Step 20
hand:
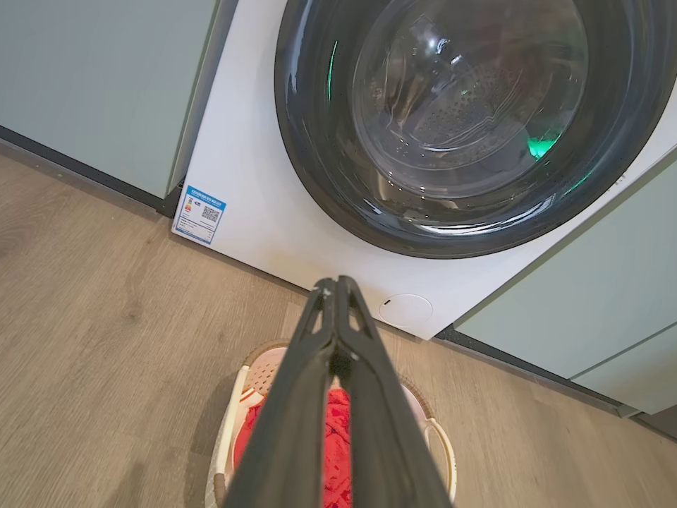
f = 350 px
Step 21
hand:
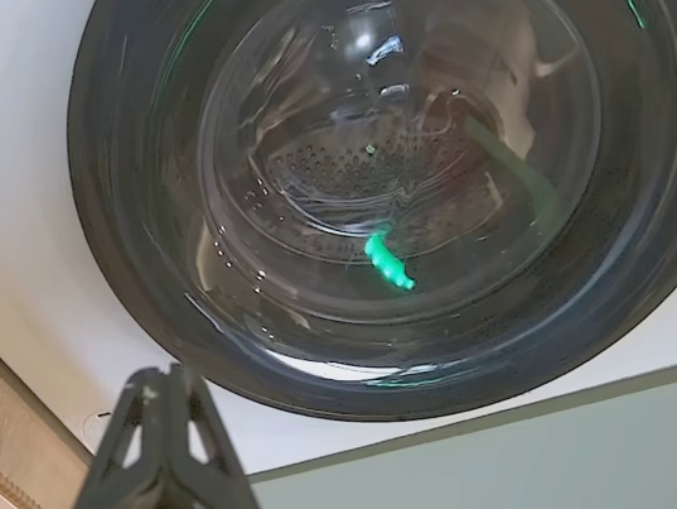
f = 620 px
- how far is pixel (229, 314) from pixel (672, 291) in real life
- 13.8 in.
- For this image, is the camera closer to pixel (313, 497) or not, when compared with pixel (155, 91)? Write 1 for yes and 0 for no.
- 0
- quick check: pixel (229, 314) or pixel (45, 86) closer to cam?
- Pixel (45, 86).
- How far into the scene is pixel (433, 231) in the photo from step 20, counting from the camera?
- 21.6 in.
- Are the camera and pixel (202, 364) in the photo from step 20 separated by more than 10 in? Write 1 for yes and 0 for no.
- 1
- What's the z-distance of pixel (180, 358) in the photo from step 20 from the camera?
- 21.0 in.
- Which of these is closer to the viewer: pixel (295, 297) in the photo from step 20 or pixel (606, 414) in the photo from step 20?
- Pixel (295, 297) in the photo from step 20.
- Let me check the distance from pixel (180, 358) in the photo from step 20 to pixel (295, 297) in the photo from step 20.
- 9.9 in.
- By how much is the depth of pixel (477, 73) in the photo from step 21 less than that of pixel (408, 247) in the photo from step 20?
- 3.0 in.
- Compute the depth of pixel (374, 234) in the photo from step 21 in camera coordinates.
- 21.8 in.
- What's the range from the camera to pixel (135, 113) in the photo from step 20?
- 19.7 in.
